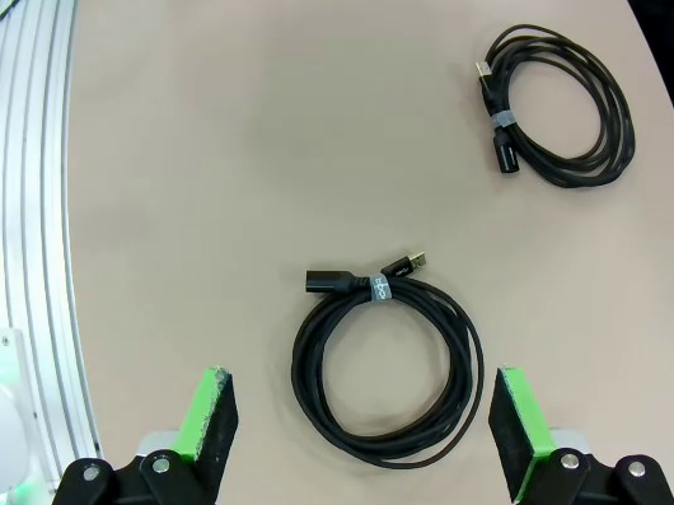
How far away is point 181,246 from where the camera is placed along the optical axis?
0.320 metres

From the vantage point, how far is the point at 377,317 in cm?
32.6

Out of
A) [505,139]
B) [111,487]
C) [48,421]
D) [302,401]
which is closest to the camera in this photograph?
[111,487]

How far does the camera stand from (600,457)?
1.069 feet

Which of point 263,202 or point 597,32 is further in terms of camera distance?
point 597,32

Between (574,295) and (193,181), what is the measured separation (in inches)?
12.46

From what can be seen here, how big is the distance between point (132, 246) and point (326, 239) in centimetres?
14.4

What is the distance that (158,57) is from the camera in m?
0.341

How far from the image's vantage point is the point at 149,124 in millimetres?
332

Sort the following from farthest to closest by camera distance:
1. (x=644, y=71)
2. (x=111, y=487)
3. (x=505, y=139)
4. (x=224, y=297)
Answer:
(x=644, y=71) > (x=505, y=139) > (x=224, y=297) > (x=111, y=487)

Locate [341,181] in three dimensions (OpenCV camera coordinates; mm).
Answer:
(3, -53, 339)

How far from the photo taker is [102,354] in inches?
11.90

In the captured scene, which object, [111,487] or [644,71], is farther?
[644,71]

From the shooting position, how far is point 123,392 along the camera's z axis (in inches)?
11.80

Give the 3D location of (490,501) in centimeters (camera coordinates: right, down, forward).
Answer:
(12.2, 19.7, 31.2)

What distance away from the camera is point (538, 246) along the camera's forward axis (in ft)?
1.137

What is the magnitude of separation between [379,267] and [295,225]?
0.068 m

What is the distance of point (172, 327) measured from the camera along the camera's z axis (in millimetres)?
311

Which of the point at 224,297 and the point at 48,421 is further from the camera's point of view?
the point at 48,421

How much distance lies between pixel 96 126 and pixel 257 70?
0.459 feet

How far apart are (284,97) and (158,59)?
0.380ft

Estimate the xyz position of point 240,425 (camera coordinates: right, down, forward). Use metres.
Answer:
(-0.069, 0.122, 0.305)

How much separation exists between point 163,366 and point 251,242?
0.364 feet
